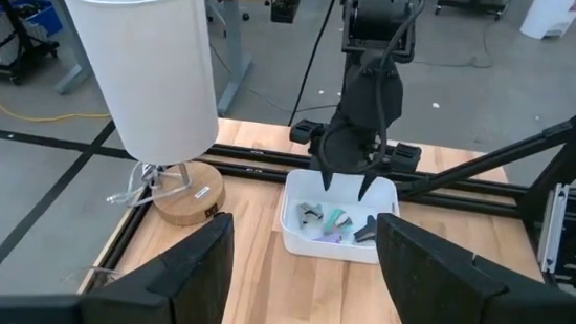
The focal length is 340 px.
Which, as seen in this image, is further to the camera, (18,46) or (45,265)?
(18,46)

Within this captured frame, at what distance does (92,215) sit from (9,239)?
37.4cm

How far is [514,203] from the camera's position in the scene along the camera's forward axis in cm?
68.4

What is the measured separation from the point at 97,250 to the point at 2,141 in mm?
1153

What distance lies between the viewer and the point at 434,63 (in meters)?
2.87

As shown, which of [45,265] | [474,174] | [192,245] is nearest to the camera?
[192,245]

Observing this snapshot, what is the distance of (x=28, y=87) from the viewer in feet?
8.03

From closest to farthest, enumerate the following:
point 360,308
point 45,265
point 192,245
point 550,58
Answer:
1. point 192,245
2. point 360,308
3. point 45,265
4. point 550,58

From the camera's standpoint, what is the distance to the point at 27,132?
6.853ft

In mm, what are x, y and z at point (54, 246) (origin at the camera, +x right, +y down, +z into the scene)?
(-1092, 397, 1528)

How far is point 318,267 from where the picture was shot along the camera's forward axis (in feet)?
1.91

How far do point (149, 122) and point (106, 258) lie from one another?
0.27m

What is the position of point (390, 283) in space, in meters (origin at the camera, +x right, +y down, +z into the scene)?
(0.029, 0.035, 0.096)

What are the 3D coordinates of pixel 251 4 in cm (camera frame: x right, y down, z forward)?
(-38.5, -165.8, 360.8)

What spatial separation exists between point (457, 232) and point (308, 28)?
117.12 inches

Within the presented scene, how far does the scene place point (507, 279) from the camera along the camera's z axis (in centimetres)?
6.5

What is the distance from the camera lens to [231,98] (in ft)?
7.81

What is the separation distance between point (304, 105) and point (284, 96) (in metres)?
0.17

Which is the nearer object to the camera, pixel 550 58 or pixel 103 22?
pixel 103 22

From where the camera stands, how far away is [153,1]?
0.35 m

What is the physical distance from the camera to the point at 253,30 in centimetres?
319.9

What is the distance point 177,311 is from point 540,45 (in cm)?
401.8
